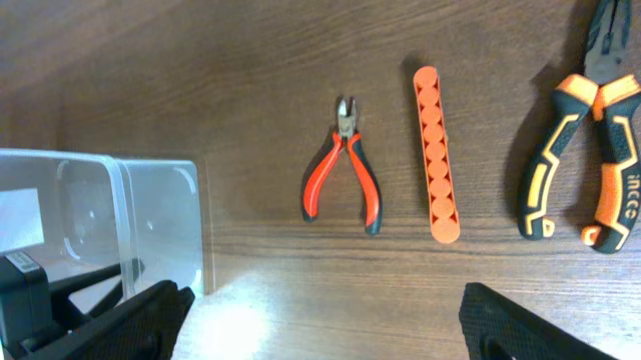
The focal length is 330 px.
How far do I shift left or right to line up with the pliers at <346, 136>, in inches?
0.9in right
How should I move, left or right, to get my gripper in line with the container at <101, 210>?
Left
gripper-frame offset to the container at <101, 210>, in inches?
11.2in left, then 5.6in down, then 11.5in forward
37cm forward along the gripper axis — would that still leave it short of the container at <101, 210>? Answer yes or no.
No
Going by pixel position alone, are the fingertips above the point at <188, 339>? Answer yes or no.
Yes
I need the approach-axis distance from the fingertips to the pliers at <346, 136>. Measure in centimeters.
18.4cm
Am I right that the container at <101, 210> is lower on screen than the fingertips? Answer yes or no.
No
